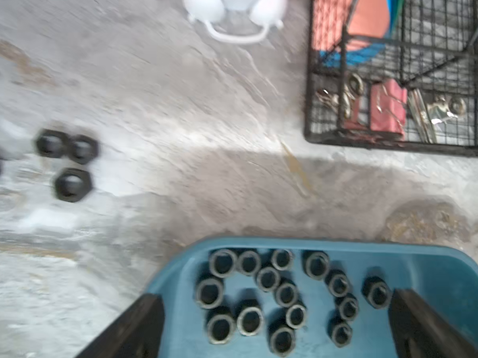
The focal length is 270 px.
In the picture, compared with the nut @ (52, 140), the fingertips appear lower.
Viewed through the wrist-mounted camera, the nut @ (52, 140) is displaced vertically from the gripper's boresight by 0.8 centimeters up.
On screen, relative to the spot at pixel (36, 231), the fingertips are lower.
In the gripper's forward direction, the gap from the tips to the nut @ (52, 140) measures 10.8 centimeters.
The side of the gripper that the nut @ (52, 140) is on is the left.
